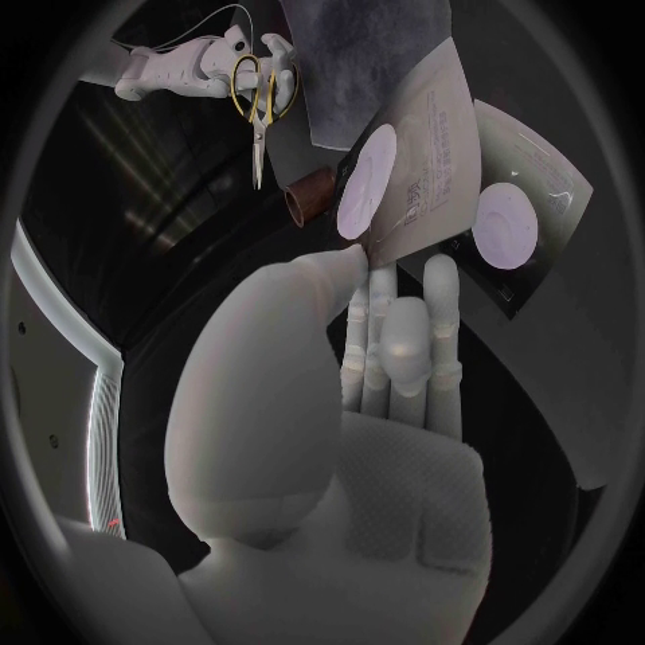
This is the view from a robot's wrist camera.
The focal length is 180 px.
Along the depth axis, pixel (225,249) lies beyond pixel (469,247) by 38.0 inches.
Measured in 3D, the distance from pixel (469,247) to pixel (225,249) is 53.8 inches.
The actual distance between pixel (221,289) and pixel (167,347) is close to 18.5 inches.
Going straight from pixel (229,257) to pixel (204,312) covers 14.0 inches.
